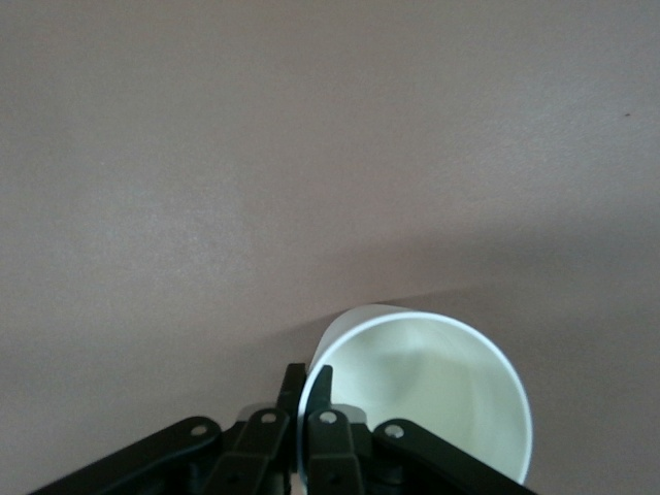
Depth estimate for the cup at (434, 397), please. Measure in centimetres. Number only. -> 19.5
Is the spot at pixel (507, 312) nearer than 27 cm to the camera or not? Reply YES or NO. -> YES
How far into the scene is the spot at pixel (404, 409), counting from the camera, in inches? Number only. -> 8.1
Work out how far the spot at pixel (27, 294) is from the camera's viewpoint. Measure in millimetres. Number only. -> 208
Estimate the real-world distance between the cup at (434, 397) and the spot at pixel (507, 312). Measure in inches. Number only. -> 2.2
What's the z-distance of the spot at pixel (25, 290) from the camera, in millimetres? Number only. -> 208
